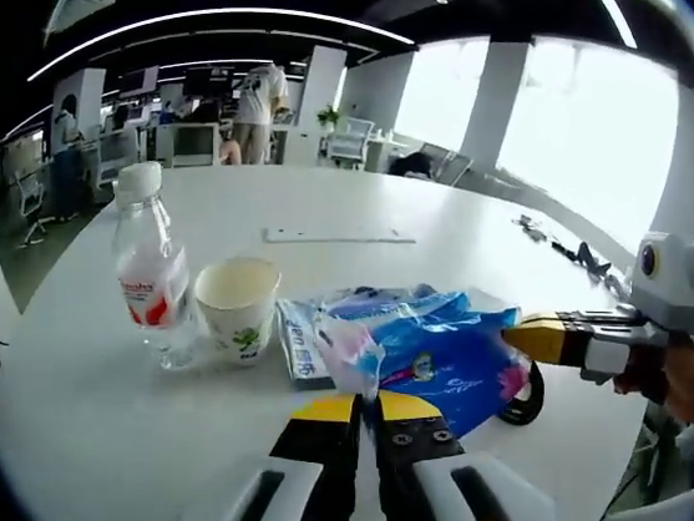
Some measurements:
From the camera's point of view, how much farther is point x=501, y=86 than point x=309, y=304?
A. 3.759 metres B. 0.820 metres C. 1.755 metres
C. 1.755 metres
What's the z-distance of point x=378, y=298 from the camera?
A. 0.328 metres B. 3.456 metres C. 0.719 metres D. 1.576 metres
A. 0.328 metres
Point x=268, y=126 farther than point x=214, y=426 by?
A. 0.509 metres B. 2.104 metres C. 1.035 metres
B. 2.104 metres
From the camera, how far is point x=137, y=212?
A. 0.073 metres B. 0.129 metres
B. 0.129 metres
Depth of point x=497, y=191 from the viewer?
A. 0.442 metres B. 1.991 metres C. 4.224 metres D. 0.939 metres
B. 1.991 metres
